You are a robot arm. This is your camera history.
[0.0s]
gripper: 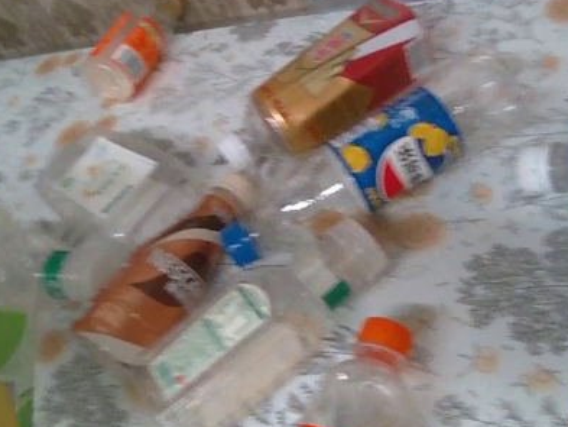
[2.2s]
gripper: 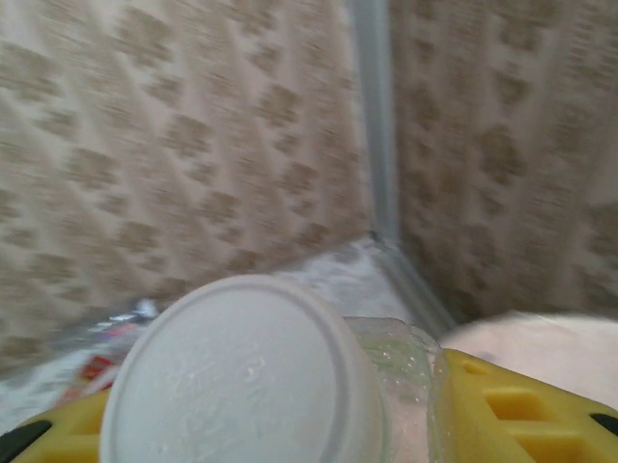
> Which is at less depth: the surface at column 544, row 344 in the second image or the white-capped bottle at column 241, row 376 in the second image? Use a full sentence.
Depth-wise, of the surface at column 544, row 344 in the second image and the white-capped bottle at column 241, row 376 in the second image, the nearer is the white-capped bottle at column 241, row 376 in the second image.
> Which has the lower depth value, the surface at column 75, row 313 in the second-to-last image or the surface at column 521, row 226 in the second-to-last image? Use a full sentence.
Checking the surface at column 75, row 313 in the second-to-last image against the surface at column 521, row 226 in the second-to-last image, the one with less depth is the surface at column 521, row 226 in the second-to-last image.
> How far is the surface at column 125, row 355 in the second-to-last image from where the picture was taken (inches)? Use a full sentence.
From where the picture was taken, the surface at column 125, row 355 in the second-to-last image is about 13.8in away.
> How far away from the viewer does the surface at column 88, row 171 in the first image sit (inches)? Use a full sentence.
The surface at column 88, row 171 in the first image appears at a camera distance of 18.6in.
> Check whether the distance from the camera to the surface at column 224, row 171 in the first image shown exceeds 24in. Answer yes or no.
no
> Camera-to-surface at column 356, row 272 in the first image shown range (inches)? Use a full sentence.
Measured from the camera, the surface at column 356, row 272 in the first image shown is 13.5in away.
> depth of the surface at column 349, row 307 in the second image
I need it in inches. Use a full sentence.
The camera is separated from the surface at column 349, row 307 in the second image by 24.9in.
